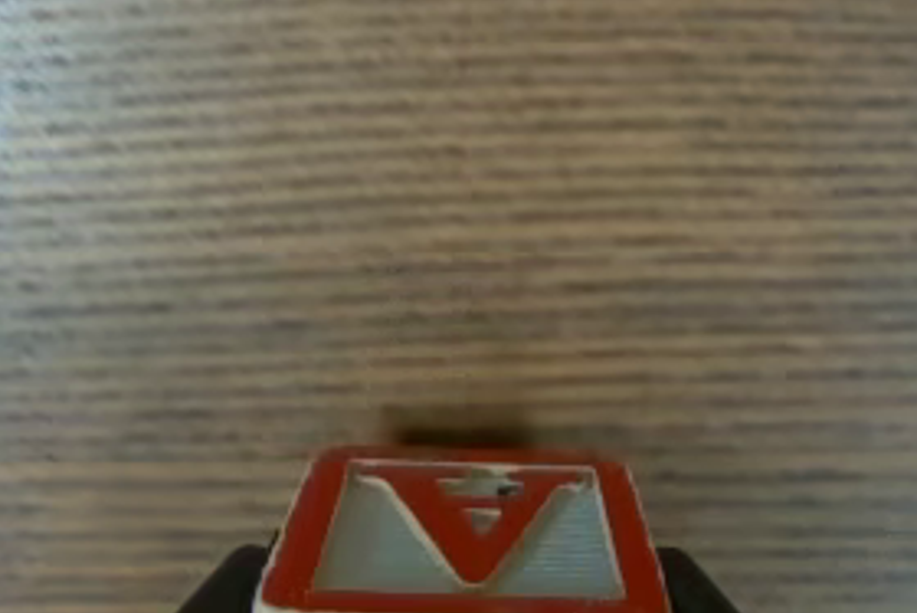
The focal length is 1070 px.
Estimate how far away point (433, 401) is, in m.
0.112
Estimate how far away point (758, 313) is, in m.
0.110
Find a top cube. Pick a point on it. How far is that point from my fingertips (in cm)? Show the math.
Where the fingertips would meet: pixel (459, 601), depth: about 9.5 cm
Top cube: pixel (440, 539), depth: about 8.5 cm
Ahead = object depth - fingertip depth = 8.5 - 9.5 = -1.0 cm
Right of the fingertips: about -0.1 cm
Down from the fingertips: about -0.9 cm
Straight-line distance = sqrt(ahead^2 + right^2 + down^2) = sqrt((-1.0)^2 + (-0.1)^2 + (-0.9)^2) = 1.3 cm
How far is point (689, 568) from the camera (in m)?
0.086
